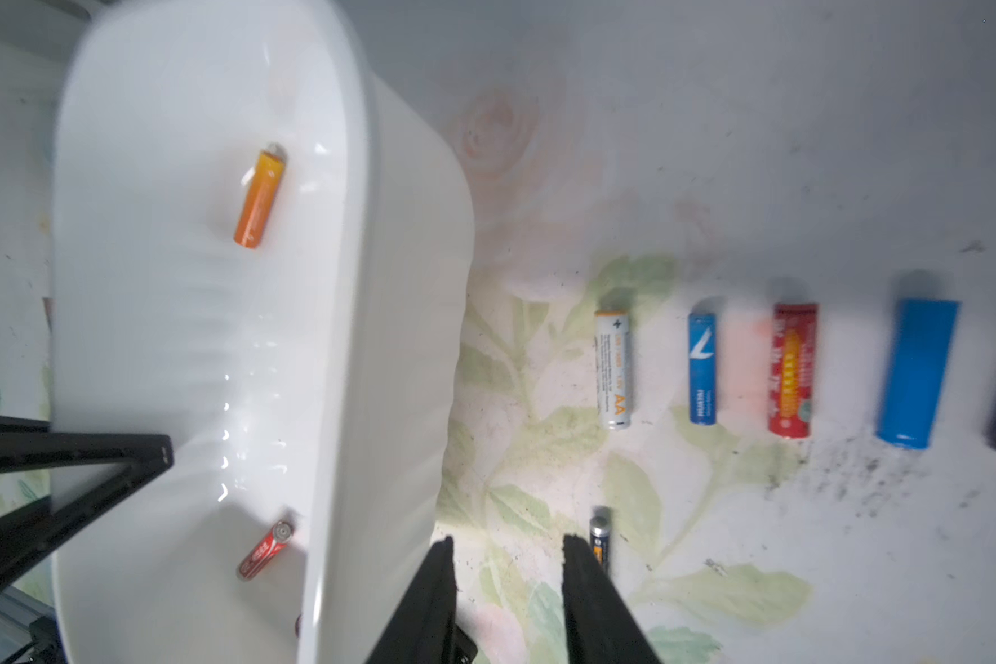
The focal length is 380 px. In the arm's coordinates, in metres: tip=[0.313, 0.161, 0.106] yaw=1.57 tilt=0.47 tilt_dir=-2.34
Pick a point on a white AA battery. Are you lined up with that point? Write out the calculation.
White AA battery: at (612, 322)
Where the gripper would land: (566, 423)
Gap right in the picture ≈ 0.020 m
Gap up in the picture ≈ 0.047 m
Picture right, in the arm's axes = (cos(yaw), sin(yaw)) = (cos(1.57), sin(1.57)) = (0.001, 1.000)
Picture up, in the arm's axes = (-sin(yaw), cos(yaw)) = (-1.000, 0.001)
Move = gap right × picture right + gap up × picture up = 0.020 × (0.001, 1.000) + 0.047 × (-1.000, 0.001) = (-0.047, 0.020) m
Goal = tip + move = (0.313, 0.161) + (-0.047, 0.020) = (0.266, 0.181) m
Distance to move = √((-0.047)² + 0.020²) = 0.051 m
Lined up (within 0.02 m)? 0.051 ≥ 0.02, so no
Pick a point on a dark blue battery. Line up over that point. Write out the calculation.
Dark blue battery: at (702, 322)
Where the gripper would land: (566, 423)
Gap right in the picture ≈ 0.053 m
Gap up in the picture ≈ 0.048 m
Picture right, in the arm's axes = (cos(yaw), sin(yaw)) = (cos(1.57), sin(1.57)) = (0.001, 1.000)
Picture up, in the arm's axes = (-sin(yaw), cos(yaw)) = (-1.000, 0.001)
Move = gap right × picture right + gap up × picture up = 0.053 × (0.001, 1.000) + 0.048 × (-1.000, 0.001) = (-0.048, 0.053) m
Goal = tip + move = (0.313, 0.161) + (-0.048, 0.053) = (0.265, 0.214) m
Distance to move = √((-0.048)² + 0.053²) = 0.072 m
Lined up before the move (within 0.02 m)? 0.072 ≥ 0.02, so no
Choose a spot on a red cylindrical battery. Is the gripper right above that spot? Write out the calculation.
Red cylindrical battery: at (796, 317)
Where the gripper would land: (566, 423)
Gap right in the picture ≈ 0.083 m
Gap up in the picture ≈ 0.051 m
Picture right, in the arm's axes = (cos(yaw), sin(yaw)) = (cos(1.57), sin(1.57)) = (0.001, 1.000)
Picture up, in the arm's axes = (-sin(yaw), cos(yaw)) = (-1.000, 0.001)
Move = gap right × picture right + gap up × picture up = 0.083 × (0.001, 1.000) + 0.051 × (-1.000, 0.001) = (-0.051, 0.083) m
Goal = tip + move = (0.313, 0.161) + (-0.051, 0.083) = (0.262, 0.244) m
Distance to move = √((-0.051)² + 0.083²) = 0.097 m
Lined up (within 0.02 m)? 0.097 ≥ 0.02, so no
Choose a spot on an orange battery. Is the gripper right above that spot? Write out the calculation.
Orange battery: at (270, 160)
Where the gripper would land: (566, 423)
Gap right in the picture ≈ -0.147 m
Gap up in the picture ≈ 0.117 m
Picture right, in the arm's axes = (cos(yaw), sin(yaw)) = (cos(1.57), sin(1.57)) = (0.001, 1.000)
Picture up, in the arm's axes = (-sin(yaw), cos(yaw)) = (-1.000, 0.001)
Move = gap right × picture right + gap up × picture up = -0.147 × (0.001, 1.000) + 0.117 × (-1.000, 0.001) = (-0.117, -0.147) m
Goal = tip + move = (0.313, 0.161) + (-0.117, -0.147) = (0.196, 0.014) m
Distance to move = √((-0.117)² + (-0.147)²) = 0.188 m
Lined up (within 0.02 m)? 0.188 ≥ 0.02, so no
